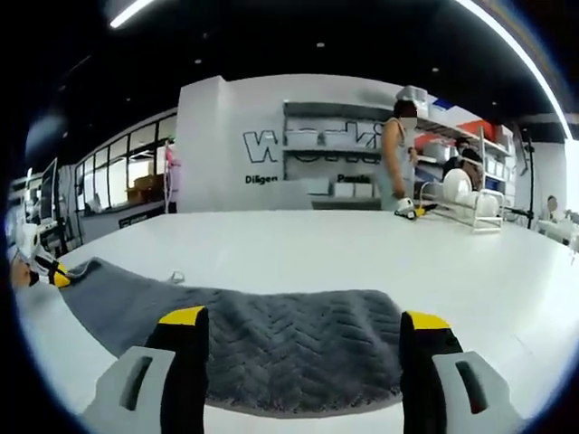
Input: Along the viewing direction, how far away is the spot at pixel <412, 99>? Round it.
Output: 176 cm
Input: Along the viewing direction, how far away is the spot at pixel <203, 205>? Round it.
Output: 255 cm
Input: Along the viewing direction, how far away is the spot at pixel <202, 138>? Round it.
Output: 230 cm
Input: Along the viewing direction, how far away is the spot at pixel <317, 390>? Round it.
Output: 11 cm
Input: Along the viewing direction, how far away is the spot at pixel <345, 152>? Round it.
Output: 249 cm
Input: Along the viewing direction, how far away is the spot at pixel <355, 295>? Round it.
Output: 24 cm
